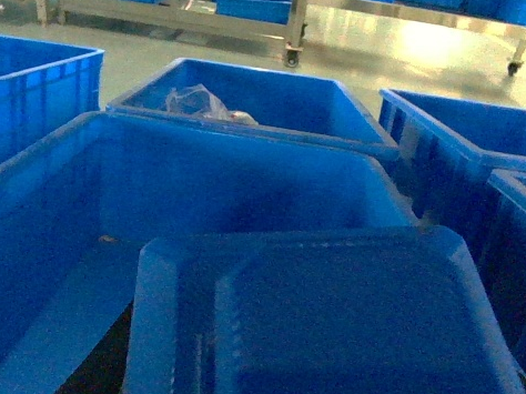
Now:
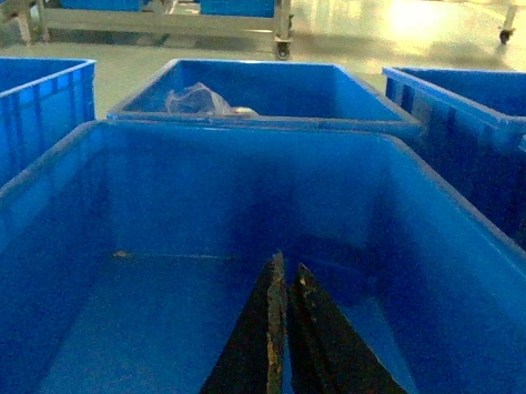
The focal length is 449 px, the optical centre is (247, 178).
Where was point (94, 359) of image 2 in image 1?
[68, 331]
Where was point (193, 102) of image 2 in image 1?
[192, 102]
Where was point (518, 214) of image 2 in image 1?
[481, 243]
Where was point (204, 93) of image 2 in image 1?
[203, 95]
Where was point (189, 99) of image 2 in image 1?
[188, 99]
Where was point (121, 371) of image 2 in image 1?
[91, 345]
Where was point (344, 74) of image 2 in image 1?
[341, 92]
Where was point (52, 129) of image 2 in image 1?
[55, 113]
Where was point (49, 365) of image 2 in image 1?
[25, 332]
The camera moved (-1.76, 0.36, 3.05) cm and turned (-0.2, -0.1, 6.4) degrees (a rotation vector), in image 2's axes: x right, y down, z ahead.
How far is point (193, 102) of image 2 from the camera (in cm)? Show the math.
Same point in image 1: (192, 102)
Lens distortion: small
Corrected for the turn = (192, 102) rotated by (0.2, 0.1, -6.4) degrees = (185, 107)
Disparity in x = 185 - 193 = -8 px, too small to triangulate
Depth by eye ≈ 72.3 cm
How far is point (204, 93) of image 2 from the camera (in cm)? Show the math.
Same point in image 1: (203, 95)
Lens distortion: small
Corrected for the turn = (203, 95) rotated by (0.2, 0.1, -6.4) degrees = (195, 99)
Disparity in x = 195 - 204 = -9 px, too small to triangulate
Depth by eye ≈ 71.2 cm
